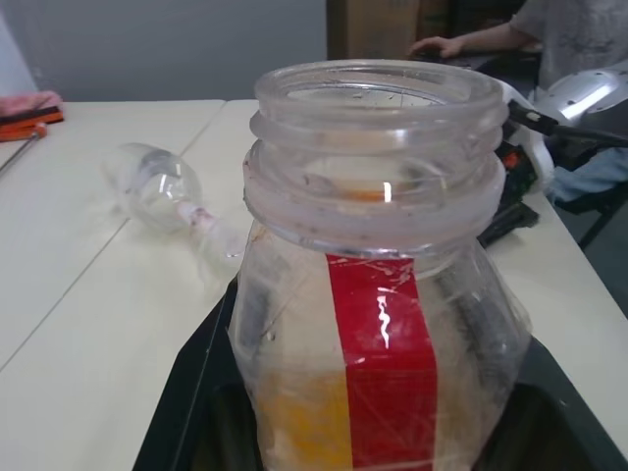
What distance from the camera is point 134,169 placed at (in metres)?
0.314

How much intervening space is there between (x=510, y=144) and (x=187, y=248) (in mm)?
265

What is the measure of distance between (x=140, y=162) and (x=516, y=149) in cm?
29.0

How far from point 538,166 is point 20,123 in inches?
27.12

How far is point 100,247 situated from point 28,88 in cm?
61.0

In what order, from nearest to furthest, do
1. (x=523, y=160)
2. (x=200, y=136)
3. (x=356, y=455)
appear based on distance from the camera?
(x=356, y=455), (x=523, y=160), (x=200, y=136)

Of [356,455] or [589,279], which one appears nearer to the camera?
[356,455]

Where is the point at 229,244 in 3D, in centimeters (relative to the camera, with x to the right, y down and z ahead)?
(-6.9, 0.6, 30.5)

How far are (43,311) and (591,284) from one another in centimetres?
39.7

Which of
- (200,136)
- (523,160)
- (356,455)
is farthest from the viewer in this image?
(200,136)

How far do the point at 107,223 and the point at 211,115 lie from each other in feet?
0.917

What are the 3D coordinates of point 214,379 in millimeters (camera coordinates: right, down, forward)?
(-16, 22, 61)

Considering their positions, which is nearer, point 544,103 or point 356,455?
point 356,455

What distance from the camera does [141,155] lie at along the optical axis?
0.321 m

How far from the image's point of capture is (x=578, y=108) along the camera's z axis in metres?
0.286

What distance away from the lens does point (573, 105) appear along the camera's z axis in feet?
0.947

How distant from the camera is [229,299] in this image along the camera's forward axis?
0.237 ft

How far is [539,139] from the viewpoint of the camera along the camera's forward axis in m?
0.269

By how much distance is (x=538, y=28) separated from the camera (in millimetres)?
910

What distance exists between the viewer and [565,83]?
310mm

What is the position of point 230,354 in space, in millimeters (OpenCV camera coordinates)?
(-15, 20, 65)

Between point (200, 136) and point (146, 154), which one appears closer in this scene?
point (146, 154)

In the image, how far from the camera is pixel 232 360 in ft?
0.209
